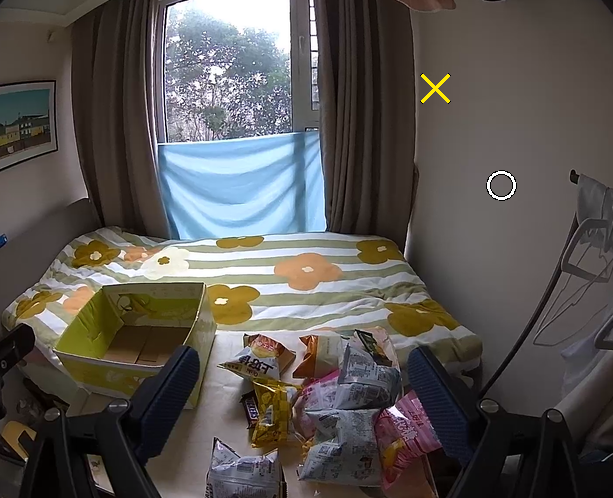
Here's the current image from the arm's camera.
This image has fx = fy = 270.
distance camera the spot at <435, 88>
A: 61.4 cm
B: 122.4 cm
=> B
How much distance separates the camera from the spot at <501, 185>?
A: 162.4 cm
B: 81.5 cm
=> B
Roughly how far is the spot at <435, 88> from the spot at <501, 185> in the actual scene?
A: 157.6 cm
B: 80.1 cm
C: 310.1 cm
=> B
